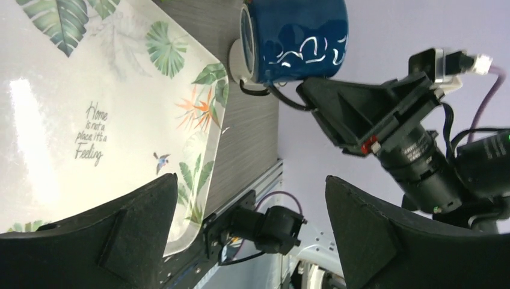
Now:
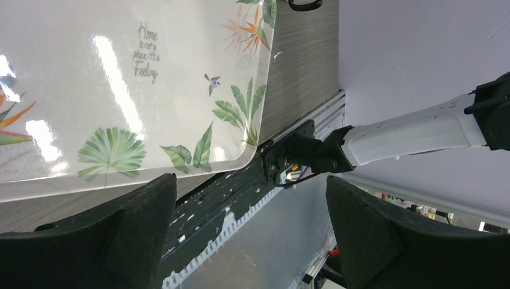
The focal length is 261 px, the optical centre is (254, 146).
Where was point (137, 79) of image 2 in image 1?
[77, 162]
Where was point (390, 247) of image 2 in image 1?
on the gripper
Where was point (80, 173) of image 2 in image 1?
out of view
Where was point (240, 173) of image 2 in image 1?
[181, 254]
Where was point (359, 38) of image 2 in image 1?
[296, 116]
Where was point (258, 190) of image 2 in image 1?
[198, 270]
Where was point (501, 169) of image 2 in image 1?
hidden
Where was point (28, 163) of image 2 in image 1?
out of view
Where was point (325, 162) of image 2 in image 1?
[268, 238]
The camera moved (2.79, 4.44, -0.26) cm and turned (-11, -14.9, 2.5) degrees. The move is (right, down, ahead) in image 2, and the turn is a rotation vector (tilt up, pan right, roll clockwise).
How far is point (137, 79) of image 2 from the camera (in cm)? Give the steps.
Same point in image 1: (77, 162)
Lens distortion: small
Without the rotation = (77, 162) rotated by (11, 14.9, -2.5) degrees = (162, 118)
Disparity in y = 118 - 79 = 39 px
Pixels from centre = 118 - 146 = -28 px
Depth = (focal length × move down - pixels from centre × move ahead) / disparity = (261 × 4.44 - (-28) × (-0.26)) / 39 = (1158.84 - 7.28) / 39 = 1151.56 / 39 = 29.5 cm
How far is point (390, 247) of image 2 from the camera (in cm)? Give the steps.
Same point in image 1: it moves with the camera, so can't triangulate
Depth by eye ≈ 7.8 cm
